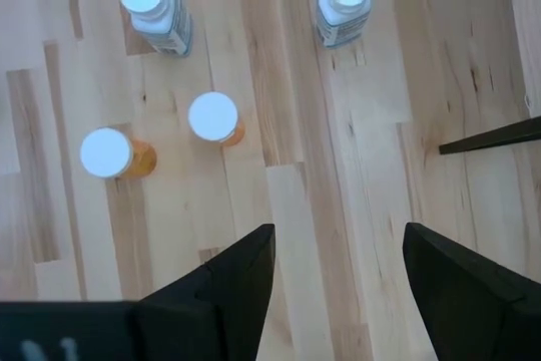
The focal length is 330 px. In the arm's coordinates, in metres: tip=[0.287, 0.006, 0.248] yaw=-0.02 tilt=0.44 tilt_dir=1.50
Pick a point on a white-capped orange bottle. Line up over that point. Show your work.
White-capped orange bottle: at (116, 155)
Going straight down, the gripper lands at: (315, 218)
Offset right in the picture ≈ -0.183 m
Offset up in the picture ≈ 0.058 m
Picture right, in the arm's axes = (cos(yaw), sin(yaw)) = (cos(-0.02), sin(-0.02)) = (1.000, -0.020)
Picture up, in the arm's axes = (-sin(yaw), cos(yaw)) = (0.020, 1.000)
Move = offset right * picture right + offset up * picture up = -0.183 * (1.000, -0.020) + 0.058 * (0.020, 1.000) = (-0.182, 0.062) m
New position = tip + move = (0.287, 0.006) + (-0.182, 0.062) = (0.105, 0.068) m
Distance to move = sqrt((-0.182)^2 + 0.062^2) = 0.192 m
Lined up before the move (within 0.02 m)? 0.192 >= 0.02, so no
